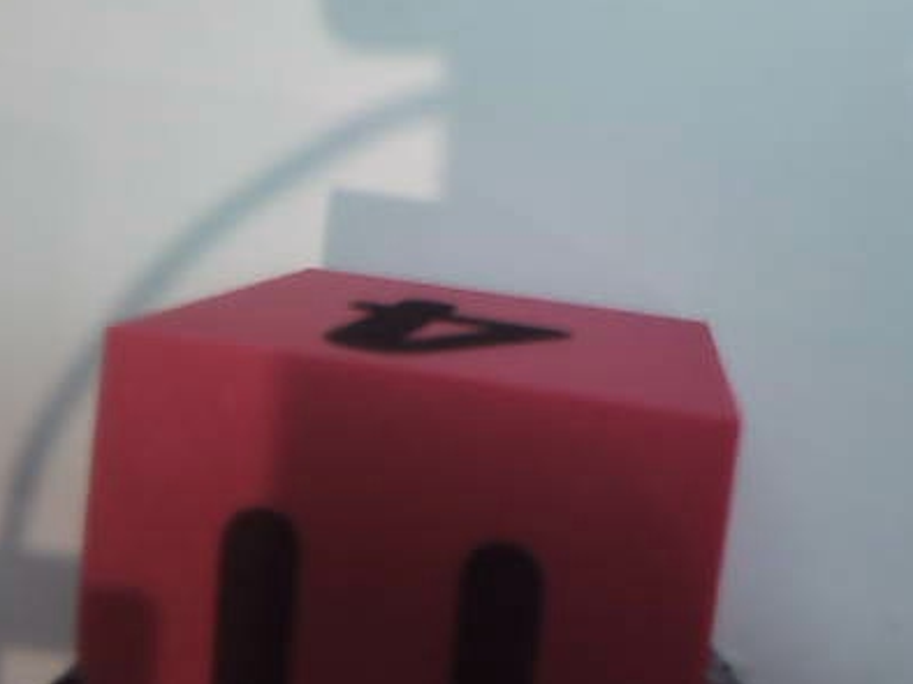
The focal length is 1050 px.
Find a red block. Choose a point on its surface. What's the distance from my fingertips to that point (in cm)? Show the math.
Where the fingertips would meet: at (410, 622), depth: about 9.6 cm
Red block: at (466, 585), depth: about 7.9 cm
Ahead = object depth - fingertip depth = 7.9 - 9.6 = -1.7 cm
Right of the fingertips: about 0.6 cm
Down from the fingertips: about -0.9 cm
Distance = sqrt(ahead^2 + right^2 + down^2) = sqrt((-1.7)^2 + 0.6^2 + (-0.9)^2) = 2.0 cm
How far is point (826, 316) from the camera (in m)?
0.129
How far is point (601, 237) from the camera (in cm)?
13.3
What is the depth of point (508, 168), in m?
0.135
